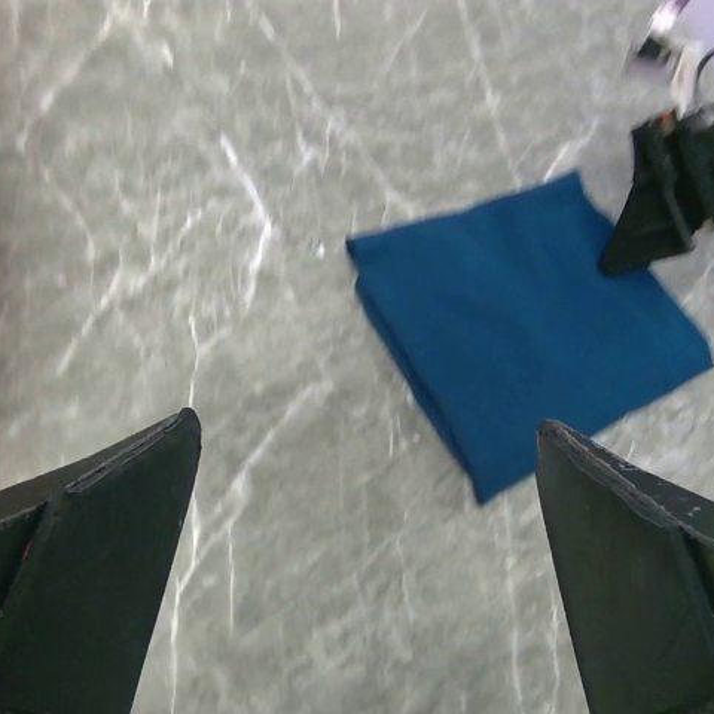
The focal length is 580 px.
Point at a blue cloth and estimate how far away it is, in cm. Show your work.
Position in the image: (488, 301)
Edges: (466, 212), (597, 430)
Size in pixels = √((597 − 466)² + (430 − 212)²) = 254 px
Physical size ≈ 20.5 cm
Depth = focal length × physical size / size in pixels = 580 × 20.5 / 254 = 46.8 cm
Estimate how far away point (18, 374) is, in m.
0.345
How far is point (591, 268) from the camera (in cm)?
50.3
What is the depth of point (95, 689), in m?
0.099
